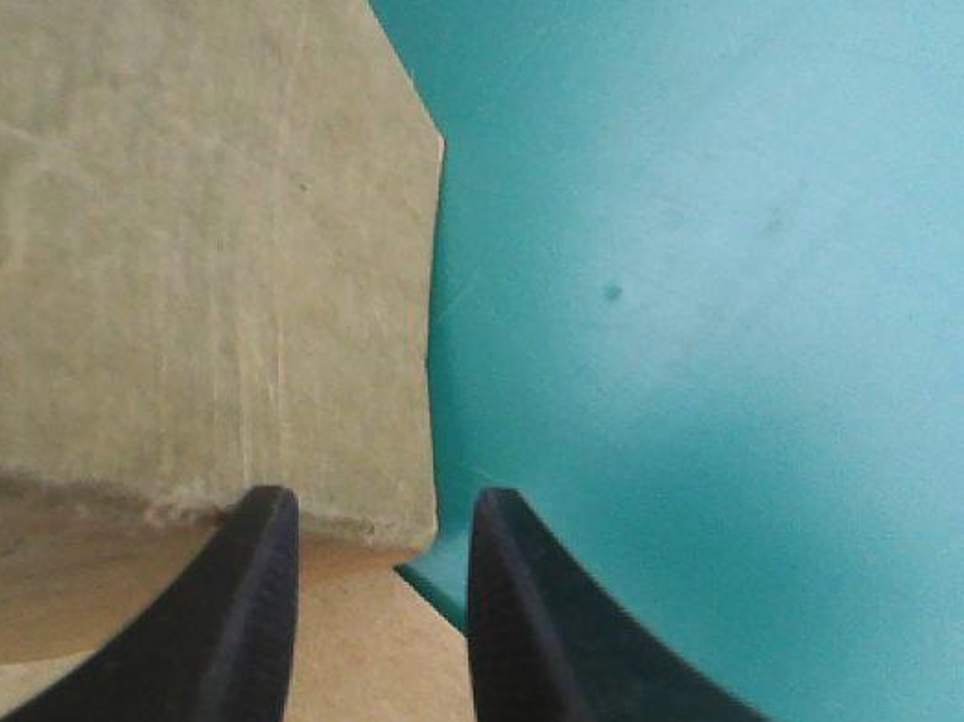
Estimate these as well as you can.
From the wrist camera's point of view, how high or low is the box at [63, 190] relative to the gripper's aim?
0.050 metres up
Does the end effector need a leftward or rightward shift to align with the box at [63, 190]?
left
